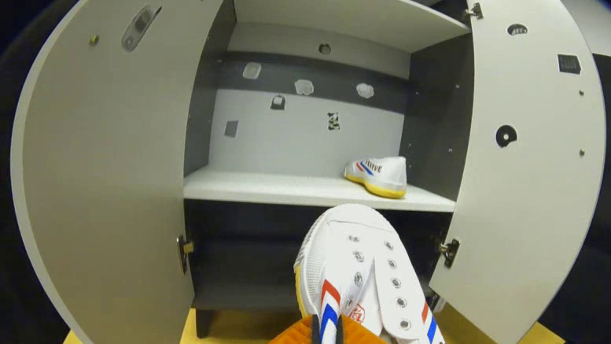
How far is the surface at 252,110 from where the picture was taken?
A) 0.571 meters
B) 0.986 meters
A
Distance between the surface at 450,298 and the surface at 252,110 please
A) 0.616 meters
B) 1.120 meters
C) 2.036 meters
A
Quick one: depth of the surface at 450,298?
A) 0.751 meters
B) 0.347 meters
B
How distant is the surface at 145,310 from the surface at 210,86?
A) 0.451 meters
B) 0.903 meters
A
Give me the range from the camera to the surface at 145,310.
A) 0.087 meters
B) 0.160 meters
B
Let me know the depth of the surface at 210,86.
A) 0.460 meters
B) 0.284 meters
A
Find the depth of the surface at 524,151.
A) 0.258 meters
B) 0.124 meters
A
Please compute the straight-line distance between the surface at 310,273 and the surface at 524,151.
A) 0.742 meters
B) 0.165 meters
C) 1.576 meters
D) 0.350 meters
D
